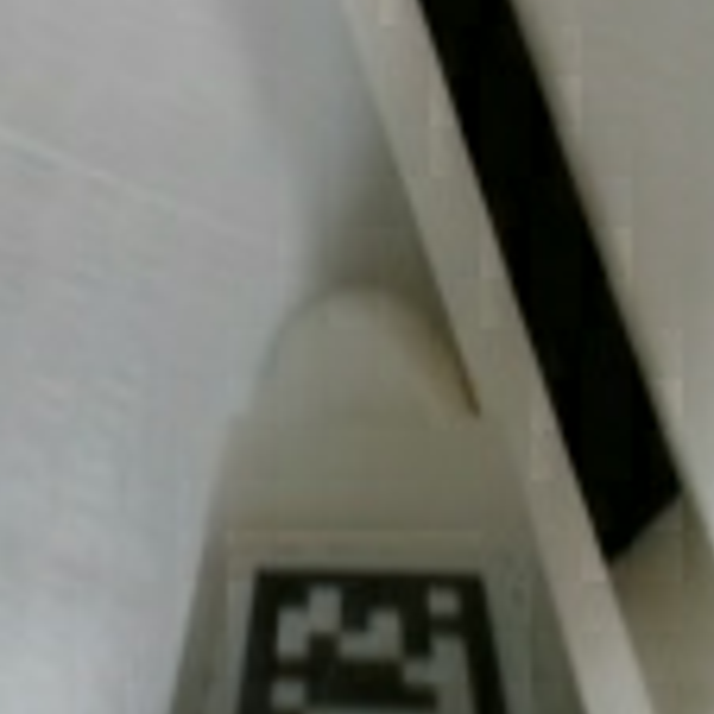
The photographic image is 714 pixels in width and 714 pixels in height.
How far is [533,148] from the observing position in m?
0.130

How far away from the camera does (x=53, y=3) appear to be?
0.412ft

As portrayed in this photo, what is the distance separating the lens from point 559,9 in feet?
0.351

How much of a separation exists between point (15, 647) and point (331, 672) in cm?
8.4

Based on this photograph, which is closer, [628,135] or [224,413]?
[628,135]

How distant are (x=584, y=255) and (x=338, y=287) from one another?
0.032m

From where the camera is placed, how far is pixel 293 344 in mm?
129

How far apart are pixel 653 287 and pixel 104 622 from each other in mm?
79

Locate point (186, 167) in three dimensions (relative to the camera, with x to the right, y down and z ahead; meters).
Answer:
(-0.022, -0.014, 0.129)

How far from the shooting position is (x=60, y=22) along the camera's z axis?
126 millimetres

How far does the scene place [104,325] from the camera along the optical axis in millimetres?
133

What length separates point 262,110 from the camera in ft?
0.421

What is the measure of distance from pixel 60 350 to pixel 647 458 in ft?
0.260

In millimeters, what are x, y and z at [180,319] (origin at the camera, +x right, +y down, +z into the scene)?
(-24, -3, 133)

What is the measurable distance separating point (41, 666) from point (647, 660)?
83 mm

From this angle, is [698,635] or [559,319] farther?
[559,319]

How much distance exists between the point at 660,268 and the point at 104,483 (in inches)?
2.93

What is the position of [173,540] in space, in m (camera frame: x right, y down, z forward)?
(-0.026, 0.015, 0.139)

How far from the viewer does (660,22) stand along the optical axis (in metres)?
0.107

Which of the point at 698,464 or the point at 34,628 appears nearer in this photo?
the point at 698,464

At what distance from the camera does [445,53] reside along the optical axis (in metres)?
0.128
